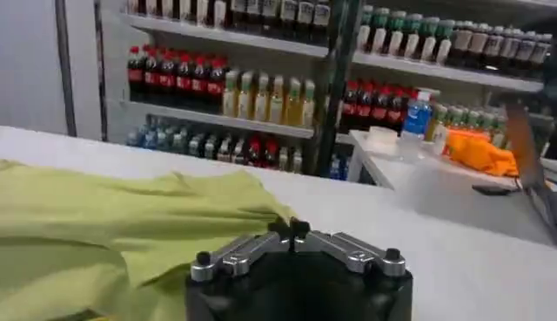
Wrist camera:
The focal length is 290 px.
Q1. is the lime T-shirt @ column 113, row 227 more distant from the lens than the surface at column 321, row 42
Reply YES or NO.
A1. NO

